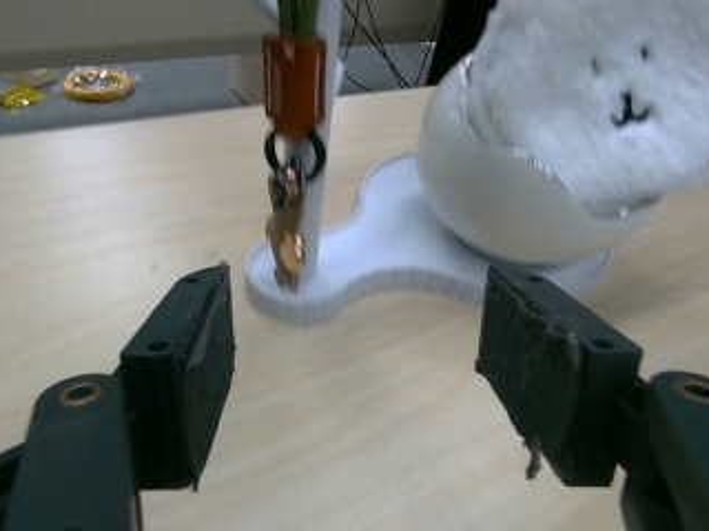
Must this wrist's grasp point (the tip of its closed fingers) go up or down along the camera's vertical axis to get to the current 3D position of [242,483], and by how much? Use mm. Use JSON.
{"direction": "down", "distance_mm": 77}

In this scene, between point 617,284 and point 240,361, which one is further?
point 617,284

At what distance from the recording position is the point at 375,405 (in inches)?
8.61

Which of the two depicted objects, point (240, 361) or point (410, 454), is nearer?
point (410, 454)

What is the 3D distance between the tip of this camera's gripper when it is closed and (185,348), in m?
0.050

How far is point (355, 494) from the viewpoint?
0.610 feet

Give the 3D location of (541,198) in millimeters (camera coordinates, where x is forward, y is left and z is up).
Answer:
(231, -87, 32)

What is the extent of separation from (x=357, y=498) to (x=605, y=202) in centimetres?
18.1

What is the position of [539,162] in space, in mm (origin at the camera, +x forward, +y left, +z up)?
(229, -85, 48)

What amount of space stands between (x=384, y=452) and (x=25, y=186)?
296 mm

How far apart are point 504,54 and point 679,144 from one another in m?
0.102

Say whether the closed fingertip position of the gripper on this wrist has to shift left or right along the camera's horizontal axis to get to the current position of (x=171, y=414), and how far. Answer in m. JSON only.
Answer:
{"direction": "left", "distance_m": 0.028}

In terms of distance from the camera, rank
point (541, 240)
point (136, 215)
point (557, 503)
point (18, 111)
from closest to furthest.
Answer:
point (557, 503) → point (541, 240) → point (136, 215) → point (18, 111)

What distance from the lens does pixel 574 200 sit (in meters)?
0.230

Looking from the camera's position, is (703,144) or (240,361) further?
(703,144)

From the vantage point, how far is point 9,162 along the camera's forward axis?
1.102ft

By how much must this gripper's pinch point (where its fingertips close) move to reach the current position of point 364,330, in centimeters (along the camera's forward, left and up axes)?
(14.0, -0.3, -2.7)

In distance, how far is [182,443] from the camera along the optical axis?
0.230ft

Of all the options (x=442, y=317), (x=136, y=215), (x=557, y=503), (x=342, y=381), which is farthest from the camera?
(x=136, y=215)

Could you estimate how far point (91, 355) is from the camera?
0.712 feet

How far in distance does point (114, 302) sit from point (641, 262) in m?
0.333

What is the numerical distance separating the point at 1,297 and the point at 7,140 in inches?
7.71

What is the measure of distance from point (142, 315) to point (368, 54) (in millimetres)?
1958

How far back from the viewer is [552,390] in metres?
0.080

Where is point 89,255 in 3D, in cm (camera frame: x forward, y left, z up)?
(27.0, 15.5, 0.6)

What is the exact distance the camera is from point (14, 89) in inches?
73.23

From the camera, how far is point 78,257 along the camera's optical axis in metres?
0.267
